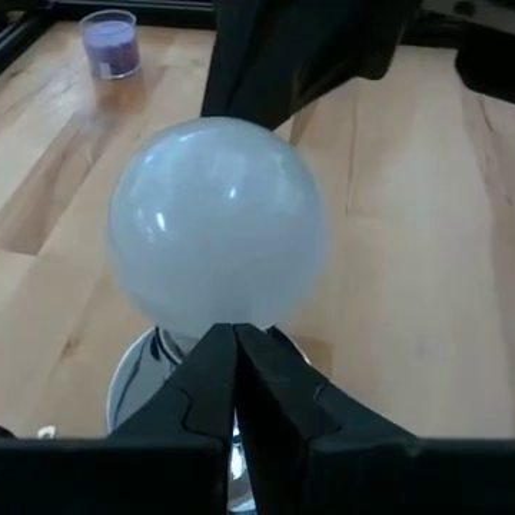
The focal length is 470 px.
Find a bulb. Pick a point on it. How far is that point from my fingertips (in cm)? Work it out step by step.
Where the fingertips would meet: at (234, 343), depth ~ 11.0 cm
Bulb: at (218, 228), depth ~ 11.7 cm
Forward = object depth - fingertip depth = 11.7 - 11.0 = 0.7 cm
Right of the fingertips ~ -0.3 cm
Down from the fingertips ~ -2.8 cm
Total distance = sqrt(forward**2 + right**2 + down**2) = sqrt(0.7**2 + (-0.3)**2 + (-2.8)**2) = 2.9 cm
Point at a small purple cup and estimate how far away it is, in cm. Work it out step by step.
Location: (109, 26)
Edge pixels: (84, 47), (137, 41)
Apparent span = sqrt((137 - 84)**2 + (47 - 41)**2) = 53 px
Physical span ~ 4.7 cm
Depth = focal length * physical span / apparent span = 470 * 4.7 / 53 = 41.7 cm
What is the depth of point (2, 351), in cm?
24.9
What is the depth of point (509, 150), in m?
0.34
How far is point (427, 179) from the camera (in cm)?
31.9
